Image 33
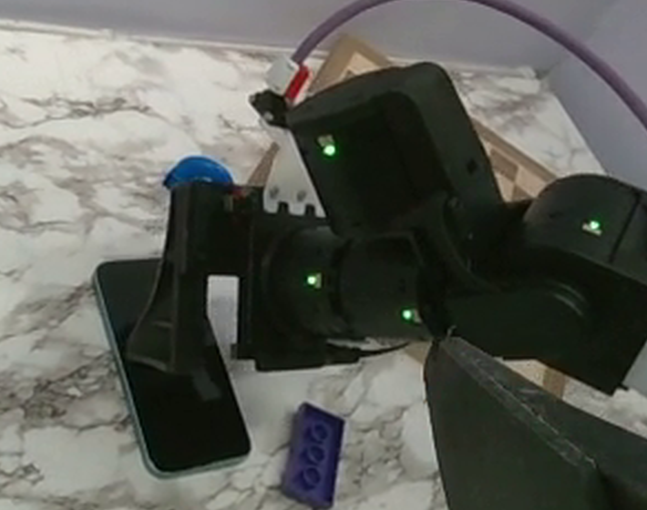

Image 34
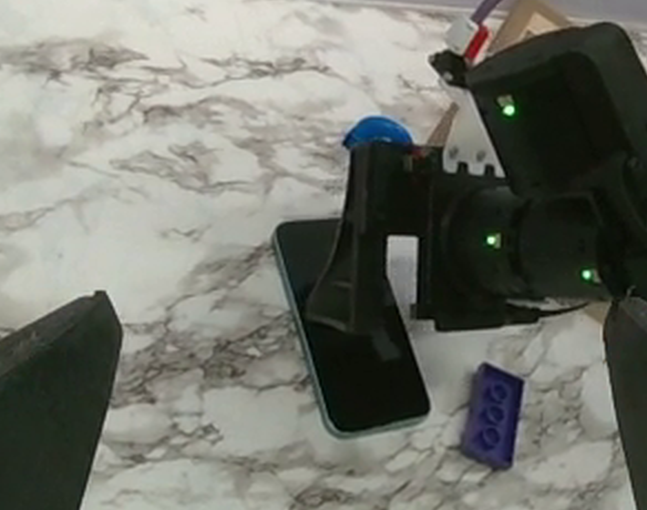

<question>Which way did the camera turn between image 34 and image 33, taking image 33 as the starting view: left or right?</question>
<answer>Left.</answer>
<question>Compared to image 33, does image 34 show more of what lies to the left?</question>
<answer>Yes.</answer>
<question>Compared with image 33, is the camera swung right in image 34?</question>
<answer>No.</answer>
